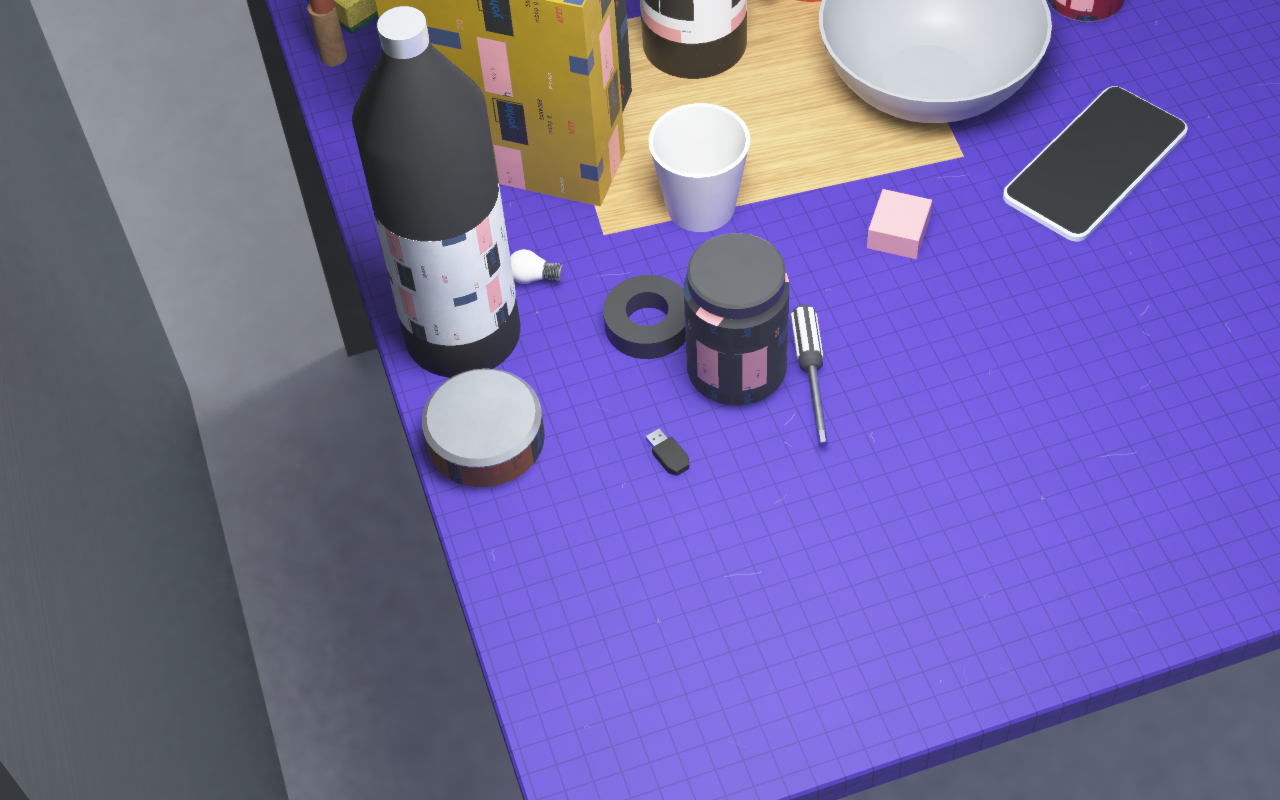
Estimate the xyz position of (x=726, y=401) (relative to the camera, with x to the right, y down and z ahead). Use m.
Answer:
(0.062, 0.001, 1.352)

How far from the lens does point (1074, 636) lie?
1240 mm

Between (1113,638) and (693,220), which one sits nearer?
(1113,638)

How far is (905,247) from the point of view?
1426mm

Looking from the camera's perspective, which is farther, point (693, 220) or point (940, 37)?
point (940, 37)

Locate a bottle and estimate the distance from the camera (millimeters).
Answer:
(436, 202), 1231 millimeters

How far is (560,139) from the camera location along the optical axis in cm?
142.9

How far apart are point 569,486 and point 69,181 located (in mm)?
759

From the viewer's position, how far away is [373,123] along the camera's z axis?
119.7cm

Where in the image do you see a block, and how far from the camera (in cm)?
[899,224], 142.5 cm

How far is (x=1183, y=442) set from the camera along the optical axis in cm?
132.6

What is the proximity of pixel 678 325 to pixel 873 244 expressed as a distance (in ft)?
0.563

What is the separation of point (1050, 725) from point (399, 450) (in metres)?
1.374

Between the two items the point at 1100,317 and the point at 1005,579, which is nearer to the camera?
the point at 1005,579

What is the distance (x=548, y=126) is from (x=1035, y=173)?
1.256ft

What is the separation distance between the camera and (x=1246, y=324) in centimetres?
138.4

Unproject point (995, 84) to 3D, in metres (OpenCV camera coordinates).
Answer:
(0.288, -0.256, 1.521)

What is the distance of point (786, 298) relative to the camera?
1.294 m

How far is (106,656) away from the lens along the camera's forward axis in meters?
1.197
